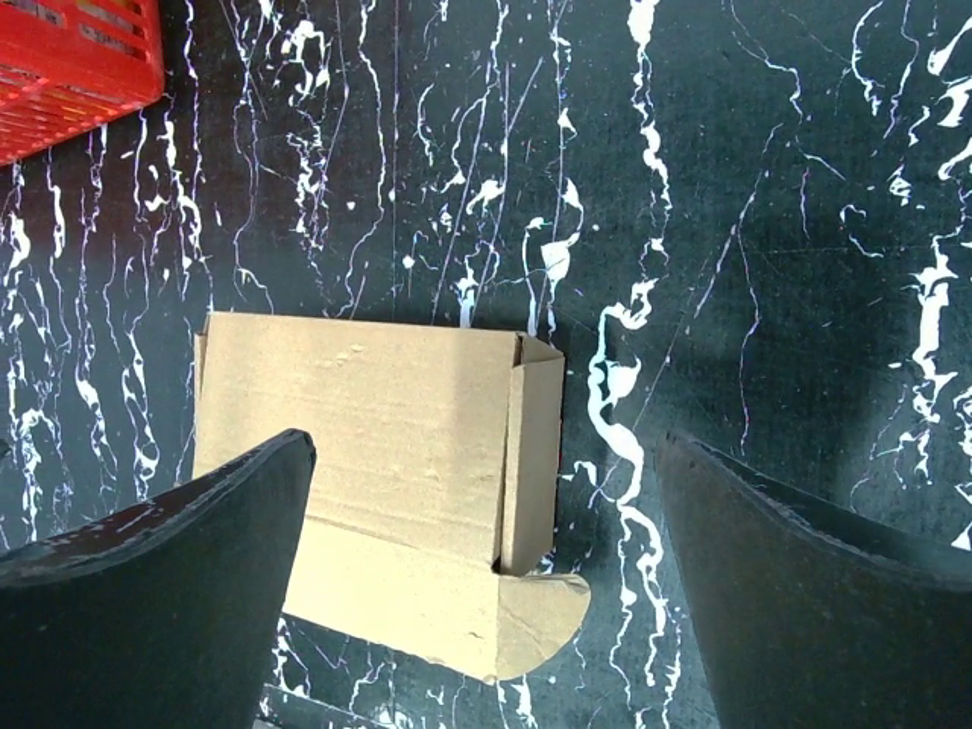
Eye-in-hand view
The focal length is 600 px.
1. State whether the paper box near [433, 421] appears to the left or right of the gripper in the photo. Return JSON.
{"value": "left"}
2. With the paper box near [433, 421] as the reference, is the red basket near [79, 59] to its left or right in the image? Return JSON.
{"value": "left"}
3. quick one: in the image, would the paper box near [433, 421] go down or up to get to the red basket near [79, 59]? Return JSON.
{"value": "up"}
